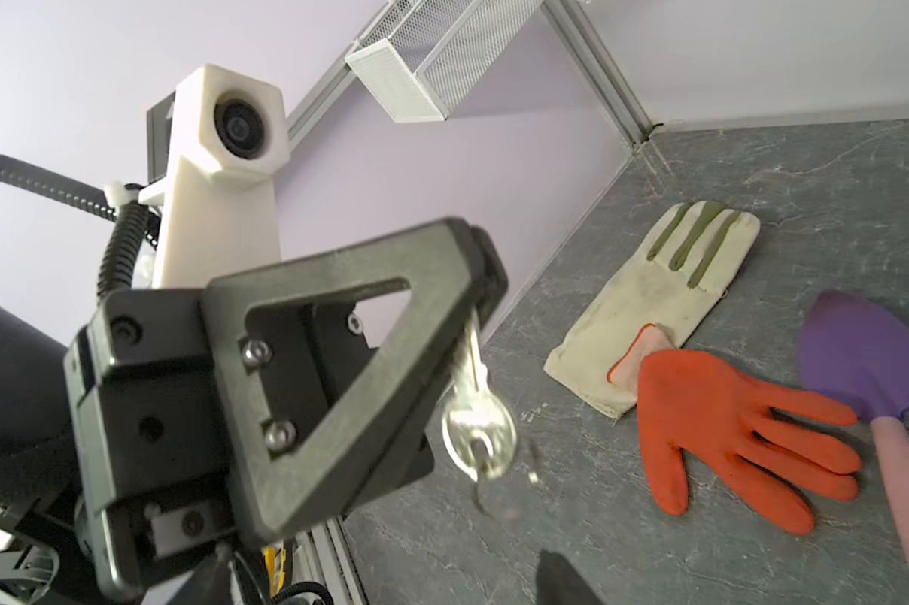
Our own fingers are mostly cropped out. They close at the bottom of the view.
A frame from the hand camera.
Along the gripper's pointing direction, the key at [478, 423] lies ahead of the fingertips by 2.2 cm.
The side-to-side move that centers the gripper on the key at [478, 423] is 2.2 cm right.
